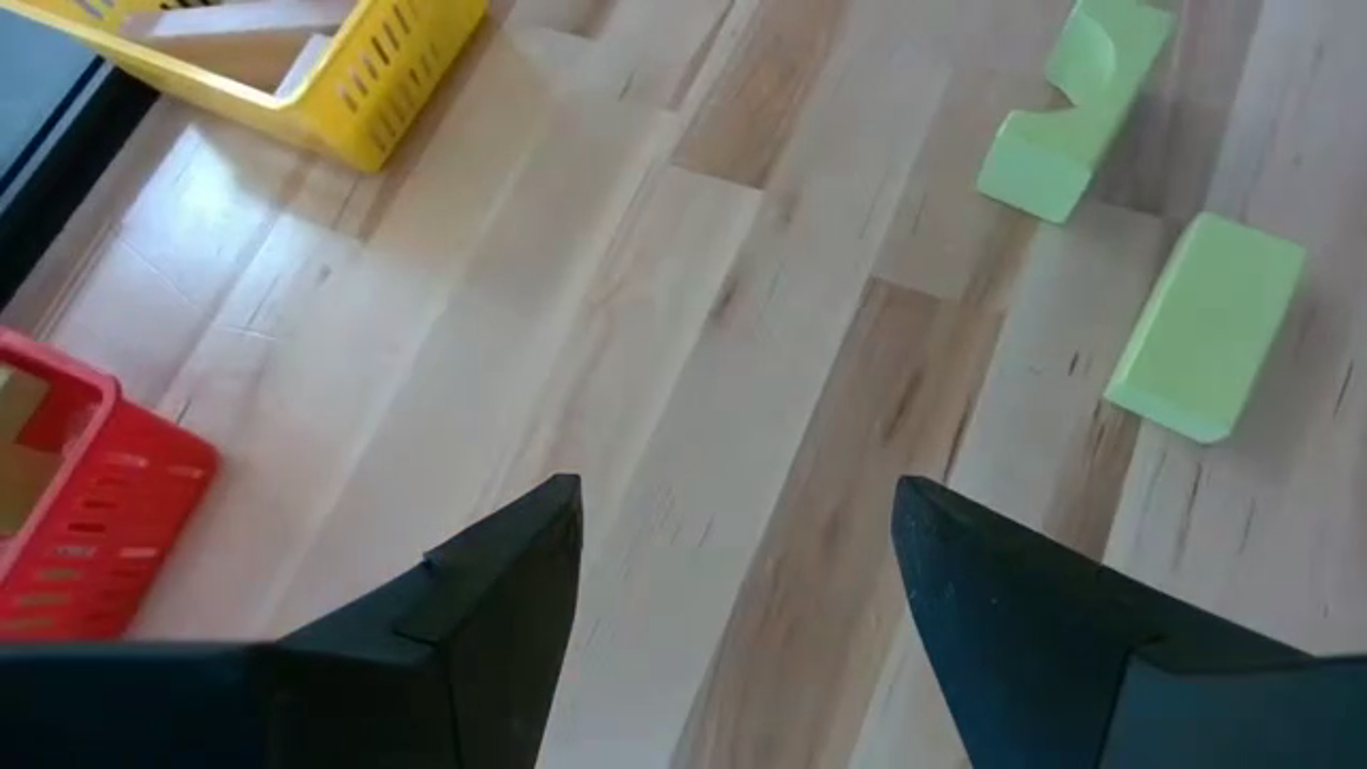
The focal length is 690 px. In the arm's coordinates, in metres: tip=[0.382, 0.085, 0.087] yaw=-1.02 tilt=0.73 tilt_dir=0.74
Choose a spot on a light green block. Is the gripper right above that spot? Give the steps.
Light green block: pixel (1218, 306)
Going straight down, the gripper lands at: (783, 575)
Gap right in the image ≈ 0.125 m
Gap up in the image ≈ 0.068 m
Image right, in the arm's axes = (cos(yaw), sin(yaw)) = (cos(-1.02), sin(-1.02)) = (0.523, -0.852)
Image up, in the arm's axes = (-sin(yaw), cos(yaw)) = (0.852, 0.523)
Move = gap right · image right + gap up · image up = 0.125 · (0.523, -0.852) + 0.068 · (0.852, 0.523) = (0.123, -0.071) m
New position = tip + move = (0.382, 0.085) + (0.123, -0.071) = (0.505, 0.014) m
Length of the move = √(0.123² + (-0.071)²) = 0.142 m
Lined up (within 0.02 m)? 0.142 ≥ 0.02, so no
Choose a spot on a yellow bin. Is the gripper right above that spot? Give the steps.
Yellow bin: pixel (349, 114)
Going straight down, the gripper lands at: (783, 575)
Gap right in the image ≈ -0.140 m
Gap up in the image ≈ 0.154 m
Image right, in the arm's axes = (cos(yaw), sin(yaw)) = (cos(-1.02), sin(-1.02)) = (0.523, -0.852)
Image up, in the arm's axes = (-sin(yaw), cos(yaw)) = (0.852, 0.523)
Move = gap right · image right + gap up · image up = -0.140 · (0.523, -0.852) + 0.154 · (0.852, 0.523) = (0.058, 0.200) m
New position = tip + move = (0.382, 0.085) + (0.058, 0.200) = (0.440, 0.285) m
Length of the move = √(0.058² + 0.200²) = 0.208 m
Lined up (within 0.02 m)? 0.208 ≥ 0.02, so no
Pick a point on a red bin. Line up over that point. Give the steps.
Red bin: pixel (82, 556)
Going straight down, the gripper lands at: (783, 575)
Gap right in the image ≈ -0.203 m
Gap up in the image ≈ 0.005 m
Image right, in the arm's axes = (cos(yaw), sin(yaw)) = (cos(-1.02), sin(-1.02)) = (0.523, -0.852)
Image up, in the arm's axes = (-sin(yaw), cos(yaw)) = (0.852, 0.523)
Move = gap right · image right + gap up · image up = -0.203 · (0.523, -0.852) + 0.005 · (0.852, 0.523) = (-0.102, 0.176) m
New position = tip + move = (0.382, 0.085) + (-0.102, 0.176) = (0.280, 0.261) m
Length of the move = √((-0.102)² + 0.176²) = 0.203 m
Lined up to begin with (within 0.02 m)? 0.203 ≥ 0.02, so no
